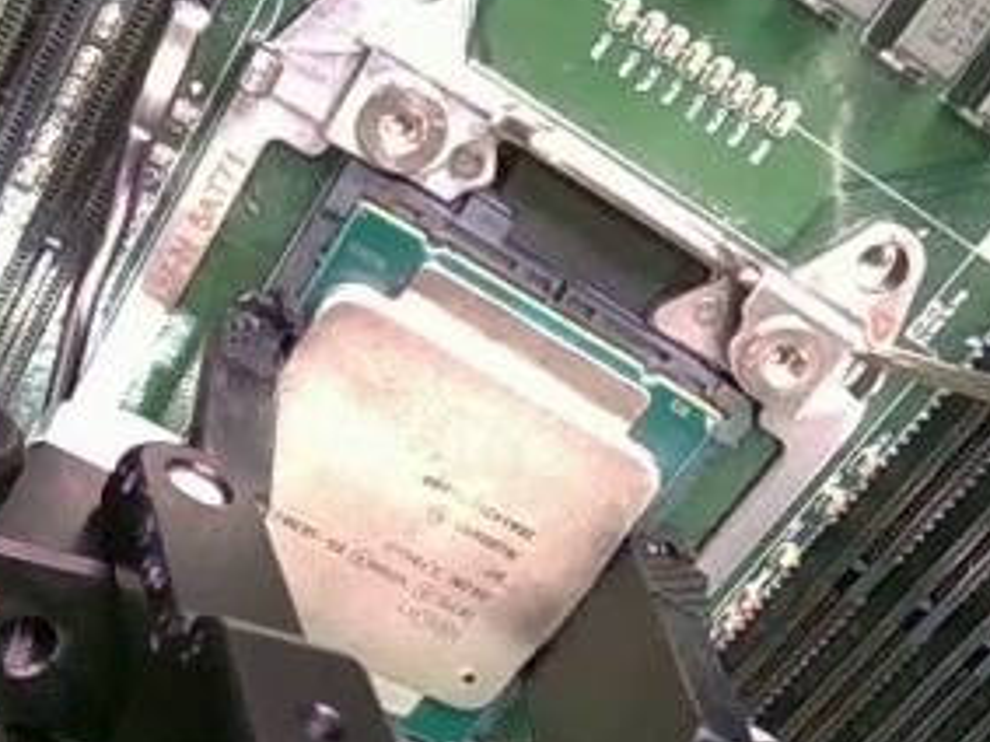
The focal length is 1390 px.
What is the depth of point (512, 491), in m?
0.148
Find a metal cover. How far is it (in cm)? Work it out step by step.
Position in the image: (460, 481)
Endpoints: (280, 396), (590, 579)
Span in the image = √((590 - 280)² + (579 - 396)²) = 360 px
True span ≈ 4.0 cm
Depth = focal length · true span / span in the image = 1390 · 4.0 / 360 = 15.4 cm
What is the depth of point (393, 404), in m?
0.144
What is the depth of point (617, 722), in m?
0.139
